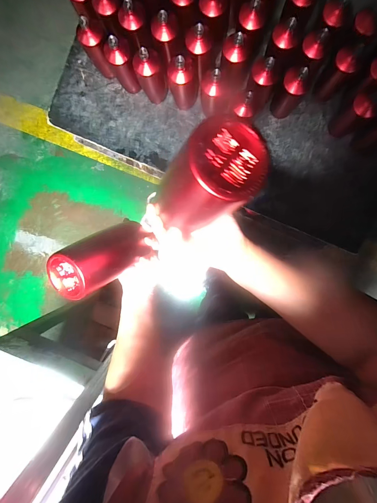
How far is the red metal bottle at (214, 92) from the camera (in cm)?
79.4
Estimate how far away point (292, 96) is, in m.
0.76
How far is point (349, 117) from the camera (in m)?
0.76
